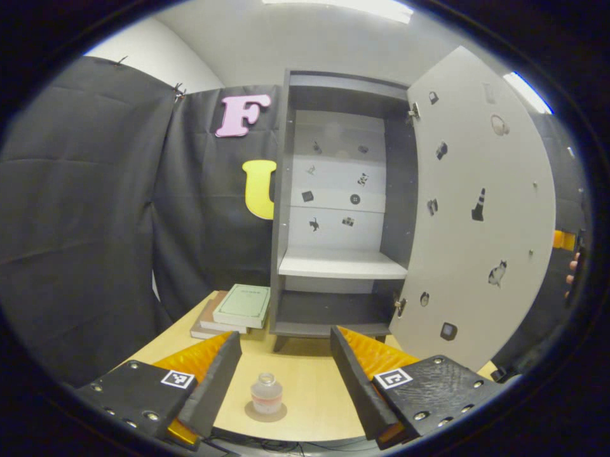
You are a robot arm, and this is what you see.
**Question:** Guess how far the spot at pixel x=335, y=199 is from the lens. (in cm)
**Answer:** Roughly 76.2 cm

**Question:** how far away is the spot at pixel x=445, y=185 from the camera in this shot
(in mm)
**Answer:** Roughly 351 mm

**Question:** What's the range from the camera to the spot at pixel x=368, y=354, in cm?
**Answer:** Roughly 9.9 cm

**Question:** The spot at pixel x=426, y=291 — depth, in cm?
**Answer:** Roughly 38.8 cm

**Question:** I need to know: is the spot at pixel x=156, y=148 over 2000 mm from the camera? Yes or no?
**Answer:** No

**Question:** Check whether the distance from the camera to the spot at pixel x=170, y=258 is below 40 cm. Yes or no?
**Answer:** No

